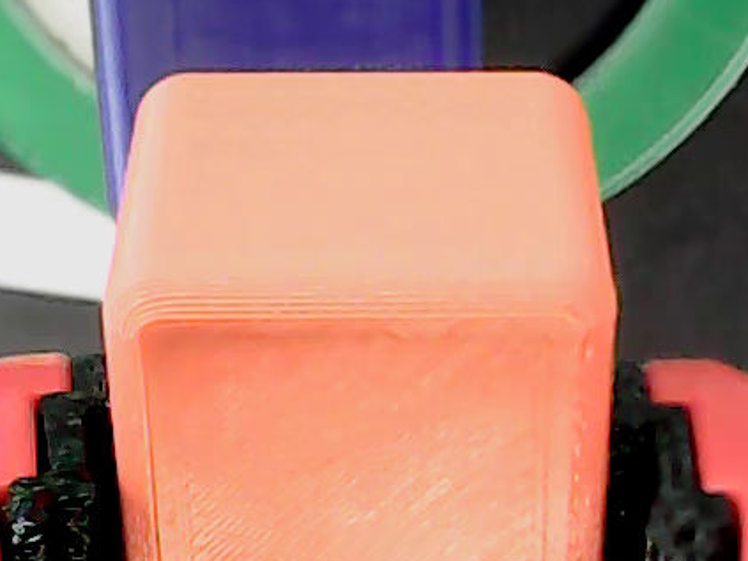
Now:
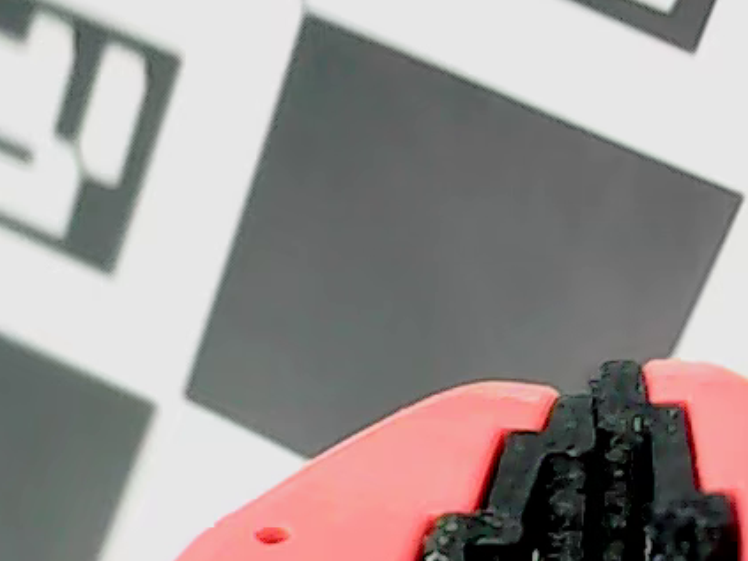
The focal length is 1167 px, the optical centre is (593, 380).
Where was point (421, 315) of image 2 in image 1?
out of view
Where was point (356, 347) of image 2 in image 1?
out of view
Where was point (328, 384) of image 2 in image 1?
out of view
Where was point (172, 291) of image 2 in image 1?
out of view
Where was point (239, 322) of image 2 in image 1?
out of view
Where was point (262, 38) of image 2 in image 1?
out of view
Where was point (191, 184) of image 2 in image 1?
out of view
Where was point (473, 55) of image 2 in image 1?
out of view
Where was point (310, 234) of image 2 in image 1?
out of view
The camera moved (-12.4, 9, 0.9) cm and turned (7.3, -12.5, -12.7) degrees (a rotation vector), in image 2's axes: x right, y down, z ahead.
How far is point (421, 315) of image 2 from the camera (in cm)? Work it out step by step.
Match in image 1: out of view, so can't triangulate
Depth by eye ≈ 18.5 cm
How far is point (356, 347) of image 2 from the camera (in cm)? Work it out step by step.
Match in image 1: out of view, so can't triangulate
Depth by eye ≈ 18.9 cm
